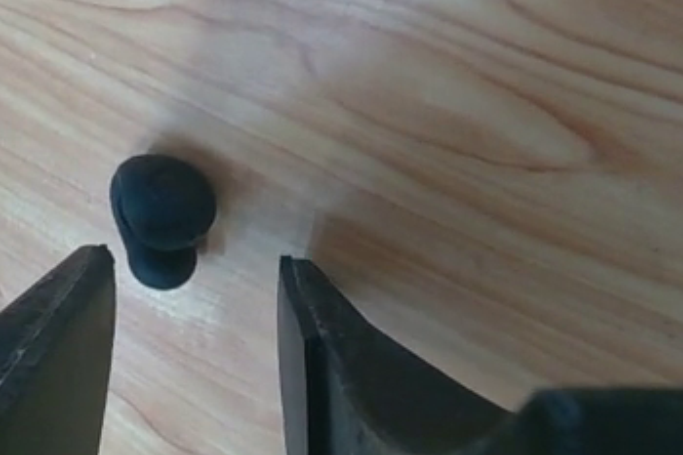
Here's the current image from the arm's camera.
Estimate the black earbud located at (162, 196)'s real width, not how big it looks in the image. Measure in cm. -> around 1.8 centimetres
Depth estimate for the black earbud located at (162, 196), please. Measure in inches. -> around 5.9 inches
